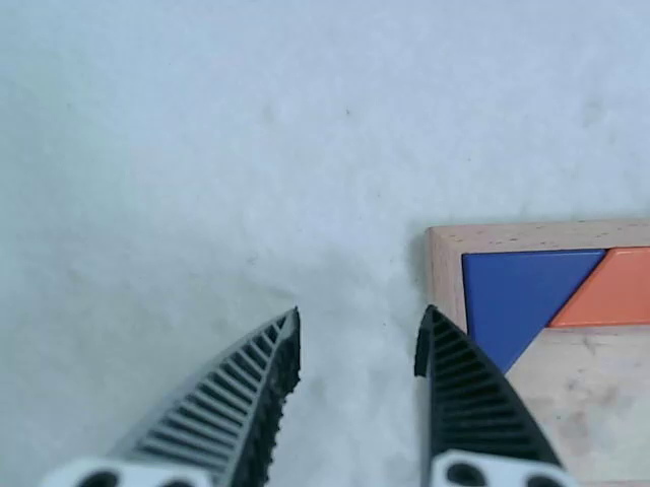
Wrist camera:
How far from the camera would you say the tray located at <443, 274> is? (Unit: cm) 14.3
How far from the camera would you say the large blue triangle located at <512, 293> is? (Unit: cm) 14.0
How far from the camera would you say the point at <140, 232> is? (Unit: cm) 14.9
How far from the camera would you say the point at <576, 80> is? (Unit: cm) 15.7
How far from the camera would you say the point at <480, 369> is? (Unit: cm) 11.0
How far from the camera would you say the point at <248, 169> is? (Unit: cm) 15.1
